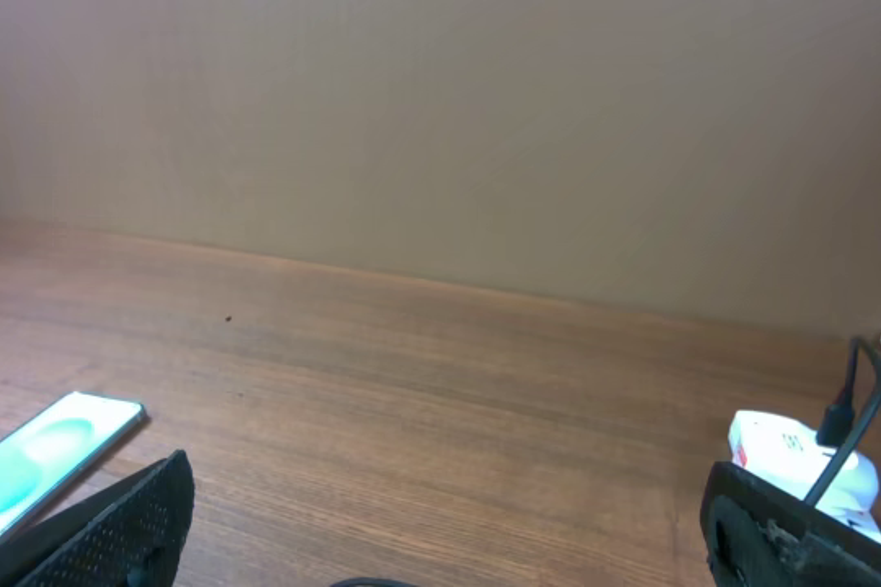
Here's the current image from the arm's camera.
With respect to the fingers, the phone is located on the left.
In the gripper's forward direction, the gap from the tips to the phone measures 17.3 centimeters.
